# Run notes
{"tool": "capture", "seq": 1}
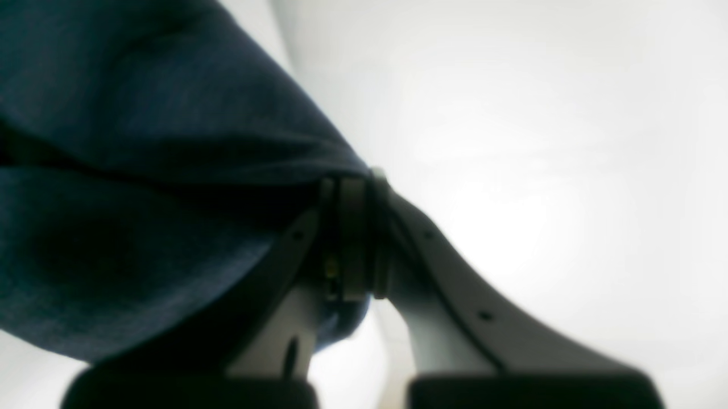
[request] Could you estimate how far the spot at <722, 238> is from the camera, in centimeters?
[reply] about 45.7 centimeters
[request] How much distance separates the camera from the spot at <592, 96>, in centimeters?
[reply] about 44.3 centimeters
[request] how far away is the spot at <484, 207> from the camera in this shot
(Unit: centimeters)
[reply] about 54.9 centimeters
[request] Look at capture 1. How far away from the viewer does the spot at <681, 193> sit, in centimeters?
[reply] about 45.3 centimeters
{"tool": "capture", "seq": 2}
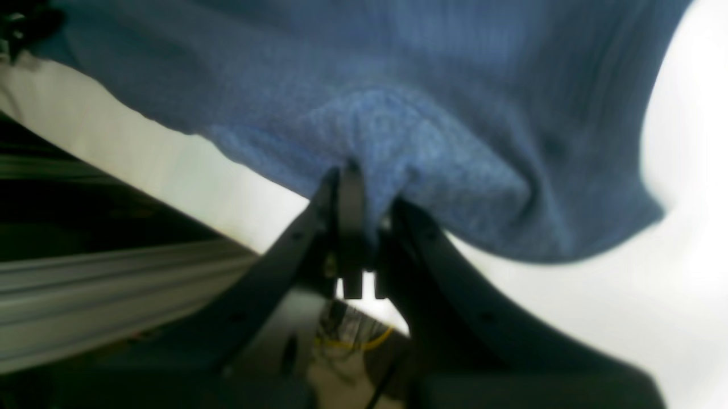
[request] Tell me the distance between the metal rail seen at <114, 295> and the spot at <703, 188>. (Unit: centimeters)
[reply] about 40.5 centimeters
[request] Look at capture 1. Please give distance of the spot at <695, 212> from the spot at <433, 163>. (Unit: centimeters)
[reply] about 39.2 centimeters
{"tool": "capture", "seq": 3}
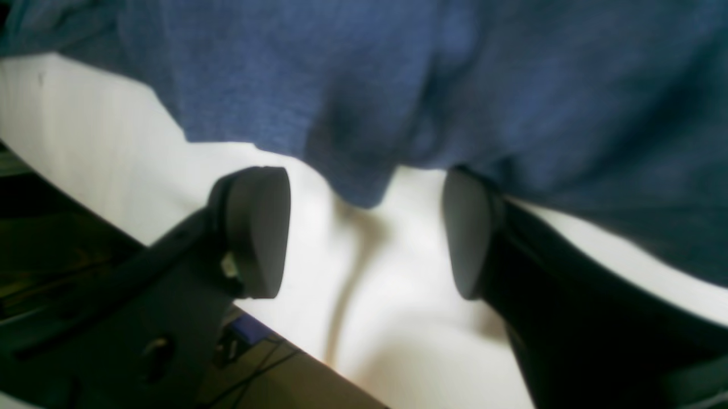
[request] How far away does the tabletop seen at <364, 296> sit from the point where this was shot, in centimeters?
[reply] about 15.3 centimeters
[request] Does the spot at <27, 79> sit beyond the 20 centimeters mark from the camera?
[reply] yes
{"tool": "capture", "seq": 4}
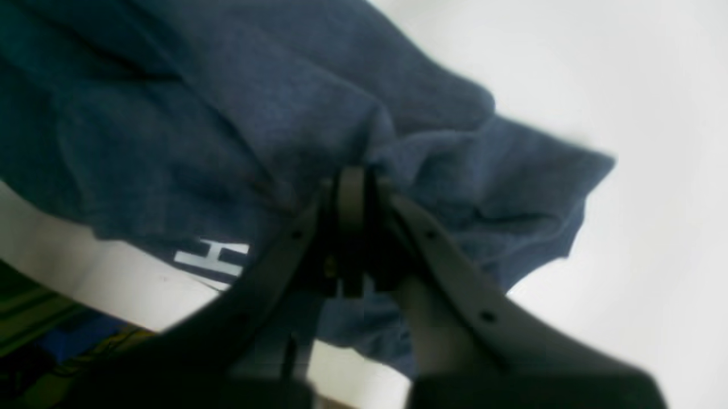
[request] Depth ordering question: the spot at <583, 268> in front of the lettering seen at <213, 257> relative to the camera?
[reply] no
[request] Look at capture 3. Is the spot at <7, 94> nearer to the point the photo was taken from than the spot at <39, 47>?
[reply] no
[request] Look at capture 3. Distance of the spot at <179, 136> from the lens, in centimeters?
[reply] about 19.5 centimeters
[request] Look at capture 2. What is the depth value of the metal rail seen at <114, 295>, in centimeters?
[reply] about 25.9 centimeters
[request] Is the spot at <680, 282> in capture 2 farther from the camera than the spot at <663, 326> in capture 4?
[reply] no
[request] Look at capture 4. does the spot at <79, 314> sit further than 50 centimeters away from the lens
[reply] no
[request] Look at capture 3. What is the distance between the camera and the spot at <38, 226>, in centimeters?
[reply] about 74.7 centimeters
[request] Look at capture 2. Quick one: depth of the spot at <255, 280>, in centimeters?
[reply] about 6.7 centimeters
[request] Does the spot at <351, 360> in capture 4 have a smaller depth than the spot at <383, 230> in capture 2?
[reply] no
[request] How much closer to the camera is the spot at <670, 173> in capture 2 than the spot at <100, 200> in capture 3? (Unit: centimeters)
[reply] 9.1 centimeters
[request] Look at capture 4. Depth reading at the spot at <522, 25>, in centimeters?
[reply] about 19.0 centimeters
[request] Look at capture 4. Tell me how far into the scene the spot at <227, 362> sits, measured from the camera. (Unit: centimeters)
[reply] about 4.8 centimeters
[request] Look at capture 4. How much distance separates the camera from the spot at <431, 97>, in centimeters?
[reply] about 14.9 centimeters
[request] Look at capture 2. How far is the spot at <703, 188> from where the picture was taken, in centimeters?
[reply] about 15.5 centimeters
